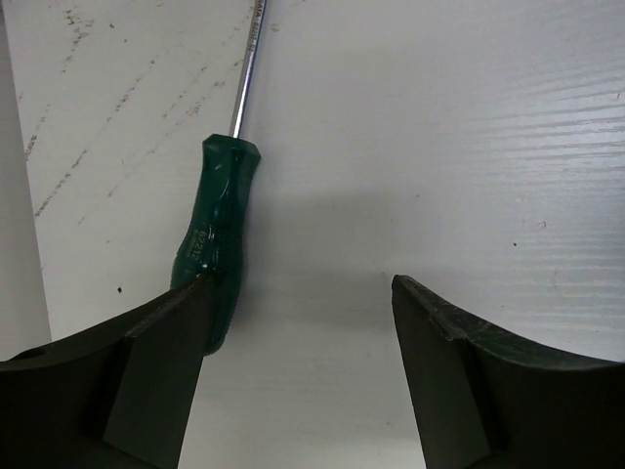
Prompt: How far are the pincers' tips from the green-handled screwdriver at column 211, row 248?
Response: roughly 0.042 meters

